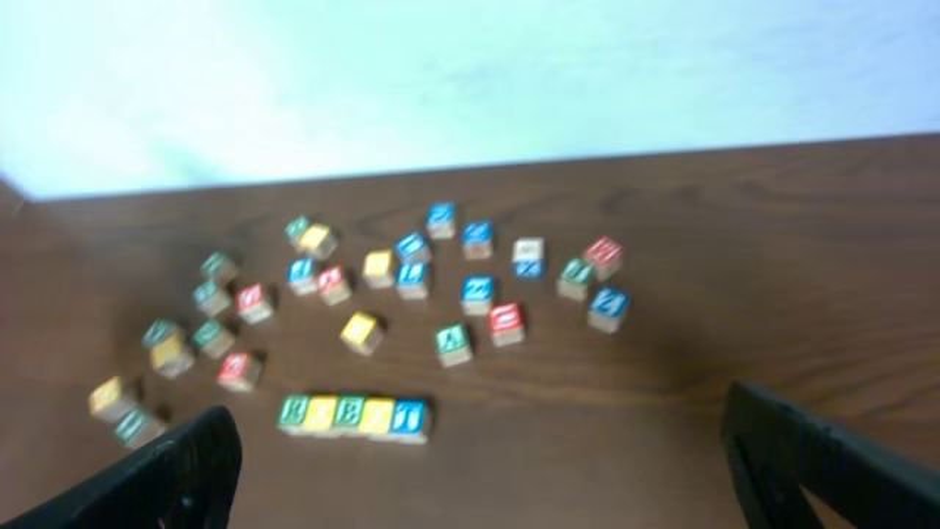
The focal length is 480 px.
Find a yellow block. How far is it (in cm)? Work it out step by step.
Location: (379, 406)
Edges: (373, 434), (379, 398)
Size in pixels = √((379 - 373)² + (434 - 398)²) = 36 px
Actual size ≈ 3.4 cm
Distance = focal length · actual size / size in pixels = 480 · 3.4 / 36 = 45.3 cm
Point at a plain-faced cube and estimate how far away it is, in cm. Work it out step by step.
Location: (360, 335)
Edges: (353, 348), (373, 318)
Size in pixels = √((373 - 353)² + (348 - 318)²) = 36 px
Actual size ≈ 3.9 cm
Distance = focal length · actual size / size in pixels = 480 · 3.9 / 36 = 52.0 cm
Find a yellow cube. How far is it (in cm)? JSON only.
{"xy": [376, 271], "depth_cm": 57.1}
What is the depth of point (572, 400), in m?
0.461
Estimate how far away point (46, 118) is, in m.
0.726
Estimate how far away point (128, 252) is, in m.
0.739
